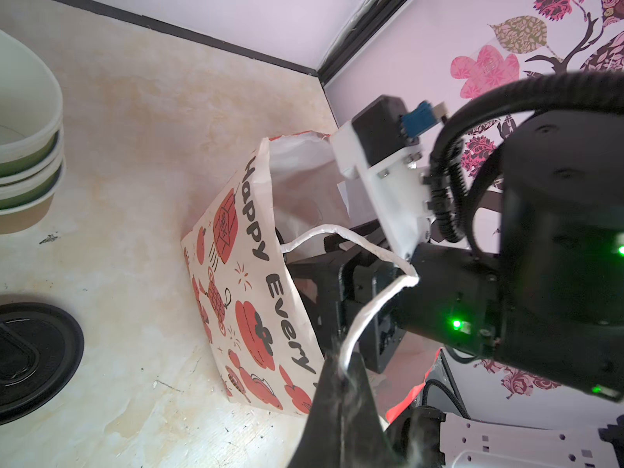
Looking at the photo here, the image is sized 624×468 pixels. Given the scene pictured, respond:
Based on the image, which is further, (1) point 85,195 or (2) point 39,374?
(1) point 85,195

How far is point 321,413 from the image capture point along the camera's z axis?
6.8cm

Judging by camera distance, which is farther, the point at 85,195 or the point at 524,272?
the point at 85,195

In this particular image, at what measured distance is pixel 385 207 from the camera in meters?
0.150

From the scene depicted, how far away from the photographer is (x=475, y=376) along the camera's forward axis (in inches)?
25.72

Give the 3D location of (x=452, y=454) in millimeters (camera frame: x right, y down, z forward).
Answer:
(195, 283, 352)

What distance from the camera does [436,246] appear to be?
160mm

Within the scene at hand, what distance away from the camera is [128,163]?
365 mm

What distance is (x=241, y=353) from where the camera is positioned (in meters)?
0.262

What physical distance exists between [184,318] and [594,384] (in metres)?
0.380

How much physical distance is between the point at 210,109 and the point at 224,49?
0.529 ft

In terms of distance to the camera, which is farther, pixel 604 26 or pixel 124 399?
pixel 604 26

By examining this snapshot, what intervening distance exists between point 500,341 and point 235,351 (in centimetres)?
23.1

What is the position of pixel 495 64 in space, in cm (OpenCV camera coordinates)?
(37.3, -32.0, 47.8)

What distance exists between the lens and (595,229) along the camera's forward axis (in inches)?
2.55

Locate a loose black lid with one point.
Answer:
(10,361)

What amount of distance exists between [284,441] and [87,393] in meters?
0.243

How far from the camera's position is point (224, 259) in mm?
235
